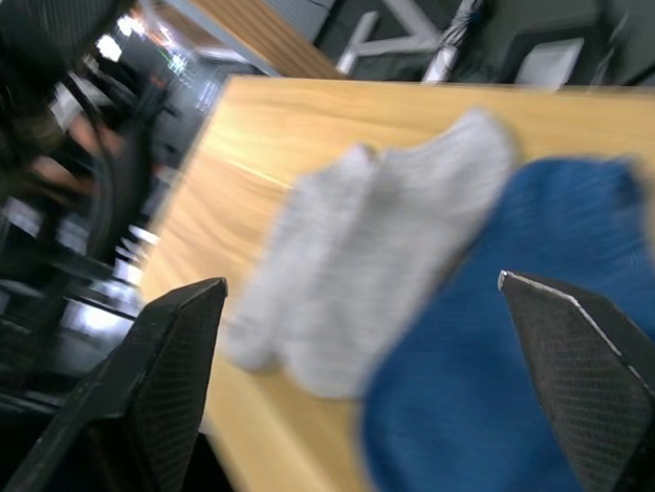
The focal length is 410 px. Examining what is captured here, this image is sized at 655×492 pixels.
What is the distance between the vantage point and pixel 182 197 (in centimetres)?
58.2

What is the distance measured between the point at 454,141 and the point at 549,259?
95 mm

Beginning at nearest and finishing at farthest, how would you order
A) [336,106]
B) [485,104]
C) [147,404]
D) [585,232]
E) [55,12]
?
1. [147,404]
2. [55,12]
3. [585,232]
4. [485,104]
5. [336,106]

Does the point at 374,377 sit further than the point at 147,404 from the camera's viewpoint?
Yes

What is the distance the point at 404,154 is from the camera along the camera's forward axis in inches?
10.68

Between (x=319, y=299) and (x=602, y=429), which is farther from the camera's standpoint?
(x=319, y=299)

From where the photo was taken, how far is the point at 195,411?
0.269 feet

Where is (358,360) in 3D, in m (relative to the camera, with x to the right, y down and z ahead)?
(0.019, 0.069, 0.246)

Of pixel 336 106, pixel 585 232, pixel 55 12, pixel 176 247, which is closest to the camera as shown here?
pixel 55 12

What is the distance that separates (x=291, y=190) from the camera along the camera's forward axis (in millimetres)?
360

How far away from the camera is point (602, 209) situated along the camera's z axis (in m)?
0.179

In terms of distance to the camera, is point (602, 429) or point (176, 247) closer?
point (602, 429)

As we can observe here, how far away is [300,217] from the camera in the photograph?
336 mm

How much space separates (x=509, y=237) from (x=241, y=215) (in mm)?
293

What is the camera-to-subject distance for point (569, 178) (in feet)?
0.634

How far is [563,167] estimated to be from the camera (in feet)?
0.647

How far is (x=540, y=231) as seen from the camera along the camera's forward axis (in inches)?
7.69

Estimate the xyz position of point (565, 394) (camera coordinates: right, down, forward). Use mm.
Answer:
(45, 28, 77)

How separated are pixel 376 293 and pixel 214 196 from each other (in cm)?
31.6

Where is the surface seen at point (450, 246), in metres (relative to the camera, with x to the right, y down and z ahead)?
(0.067, 0.000, 0.225)

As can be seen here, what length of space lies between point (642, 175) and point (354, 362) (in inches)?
6.80
